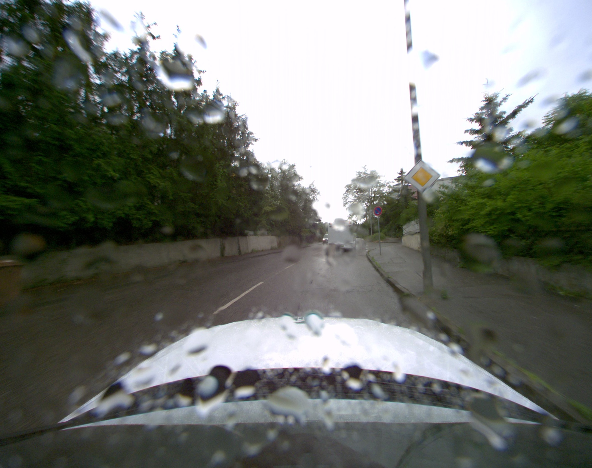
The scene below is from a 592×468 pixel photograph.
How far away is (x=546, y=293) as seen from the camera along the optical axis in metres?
4.58

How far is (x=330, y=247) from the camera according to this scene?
63.1 ft

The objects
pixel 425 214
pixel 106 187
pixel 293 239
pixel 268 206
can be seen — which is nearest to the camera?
pixel 106 187

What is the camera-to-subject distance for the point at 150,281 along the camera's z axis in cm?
765

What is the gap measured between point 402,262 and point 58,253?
41.1 ft

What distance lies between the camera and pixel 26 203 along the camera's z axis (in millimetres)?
5178

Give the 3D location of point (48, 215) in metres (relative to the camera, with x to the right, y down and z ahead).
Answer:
(-6.40, -0.44, 5.64)

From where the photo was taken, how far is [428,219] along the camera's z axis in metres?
13.2

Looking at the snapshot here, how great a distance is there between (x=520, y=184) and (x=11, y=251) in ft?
47.3

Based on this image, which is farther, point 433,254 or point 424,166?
point 433,254

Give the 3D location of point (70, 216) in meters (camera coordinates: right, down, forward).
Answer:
(-6.25, -0.45, 6.01)

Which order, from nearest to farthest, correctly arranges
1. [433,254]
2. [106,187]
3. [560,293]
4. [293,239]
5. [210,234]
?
1. [560,293]
2. [106,187]
3. [433,254]
4. [210,234]
5. [293,239]

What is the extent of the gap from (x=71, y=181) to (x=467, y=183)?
12.4 m

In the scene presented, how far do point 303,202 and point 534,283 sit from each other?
89.1 ft

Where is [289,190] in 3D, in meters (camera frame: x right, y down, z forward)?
(-1.56, -6.07, 32.03)

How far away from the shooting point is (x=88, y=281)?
731 cm

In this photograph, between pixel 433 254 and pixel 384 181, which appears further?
pixel 433 254

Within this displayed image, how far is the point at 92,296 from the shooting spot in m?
5.83

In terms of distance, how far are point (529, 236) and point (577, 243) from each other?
3.56ft

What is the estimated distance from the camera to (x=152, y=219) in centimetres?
921

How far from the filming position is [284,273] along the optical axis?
8.96 m

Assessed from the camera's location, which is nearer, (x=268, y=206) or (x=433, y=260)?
(x=433, y=260)

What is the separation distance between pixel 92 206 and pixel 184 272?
3834 millimetres
